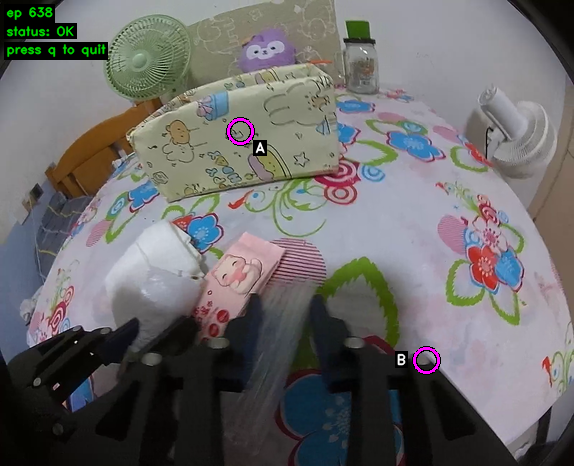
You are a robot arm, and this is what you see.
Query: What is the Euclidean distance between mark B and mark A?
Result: Mark B and mark A are 0.193 m apart.
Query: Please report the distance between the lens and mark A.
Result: Mark A has a depth from the camera of 0.164 m.
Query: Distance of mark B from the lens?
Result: The distance between the lens and mark B is 0.061 m.
